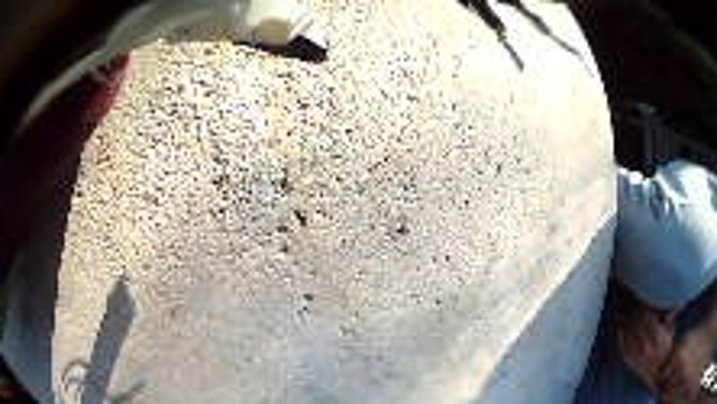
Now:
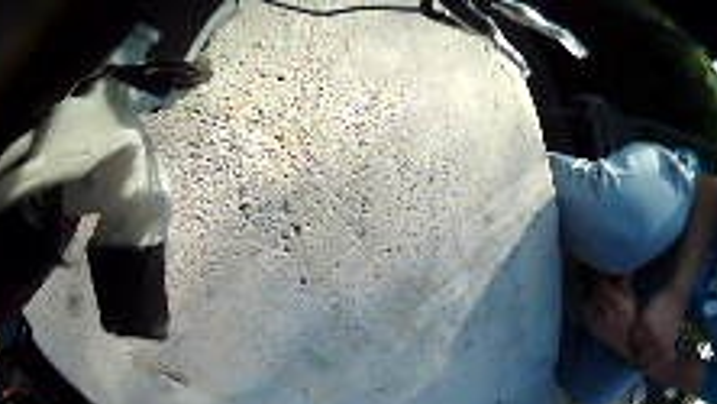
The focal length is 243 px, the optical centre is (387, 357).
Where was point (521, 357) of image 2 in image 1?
[549, 383]
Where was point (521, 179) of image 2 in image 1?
[589, 185]
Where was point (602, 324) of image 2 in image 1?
[636, 355]
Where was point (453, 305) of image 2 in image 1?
[497, 333]
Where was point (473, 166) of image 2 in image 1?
[543, 160]
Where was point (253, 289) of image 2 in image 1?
[236, 306]
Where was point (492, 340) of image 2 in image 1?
[526, 369]
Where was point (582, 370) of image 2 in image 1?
[601, 393]
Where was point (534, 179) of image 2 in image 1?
[599, 188]
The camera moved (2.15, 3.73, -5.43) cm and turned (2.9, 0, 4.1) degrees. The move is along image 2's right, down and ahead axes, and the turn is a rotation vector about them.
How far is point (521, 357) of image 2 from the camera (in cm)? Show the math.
Same point in image 1: (549, 383)
Lens distortion: too large to triangulate
Depth by eye ≈ 36.6 cm
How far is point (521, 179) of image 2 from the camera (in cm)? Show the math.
Same point in image 1: (589, 185)
Lens distortion: too large to triangulate
Depth by eye ≈ 20.4 cm
